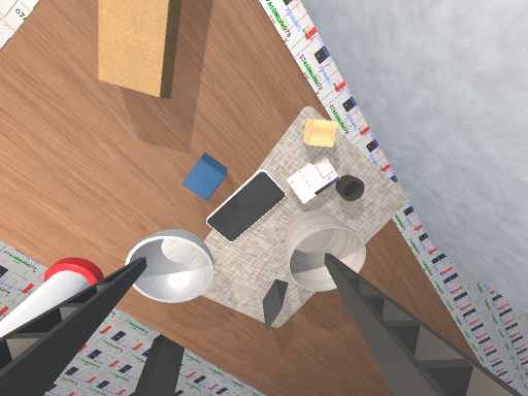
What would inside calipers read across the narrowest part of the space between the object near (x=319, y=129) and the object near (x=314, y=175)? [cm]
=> 1.7
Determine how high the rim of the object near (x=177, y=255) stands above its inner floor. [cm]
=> 6.4
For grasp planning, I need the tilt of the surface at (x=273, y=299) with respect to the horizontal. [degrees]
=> 90
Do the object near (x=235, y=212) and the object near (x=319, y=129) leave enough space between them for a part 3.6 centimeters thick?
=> Yes
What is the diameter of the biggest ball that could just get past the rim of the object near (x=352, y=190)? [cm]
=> 3.3
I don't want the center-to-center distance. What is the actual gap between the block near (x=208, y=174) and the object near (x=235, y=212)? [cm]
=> 3.1
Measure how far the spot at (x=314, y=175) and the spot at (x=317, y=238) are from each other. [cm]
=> 14.0
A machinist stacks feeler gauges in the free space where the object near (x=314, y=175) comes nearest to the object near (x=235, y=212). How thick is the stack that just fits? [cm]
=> 1.4
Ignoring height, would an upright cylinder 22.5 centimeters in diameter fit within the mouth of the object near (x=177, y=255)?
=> No
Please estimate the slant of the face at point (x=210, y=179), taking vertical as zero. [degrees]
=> 90
